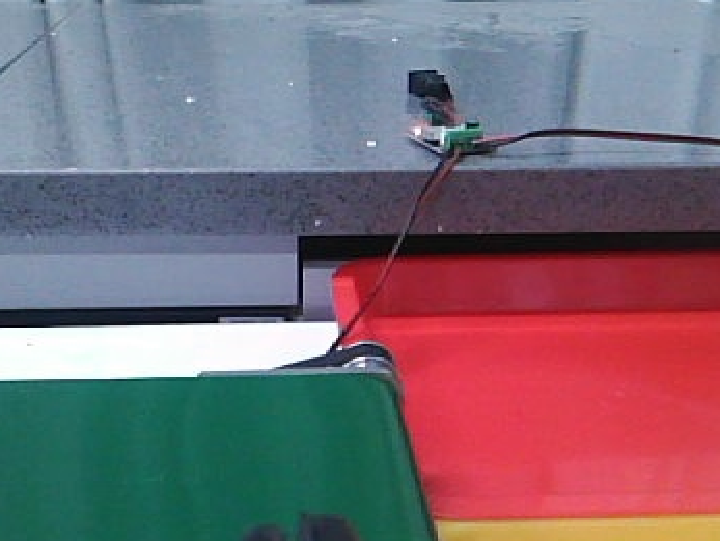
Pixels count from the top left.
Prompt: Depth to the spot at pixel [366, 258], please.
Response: about 23.0 inches

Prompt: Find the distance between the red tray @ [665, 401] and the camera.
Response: about 20.0 inches

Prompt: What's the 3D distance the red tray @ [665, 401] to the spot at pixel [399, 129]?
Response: about 9.0 inches

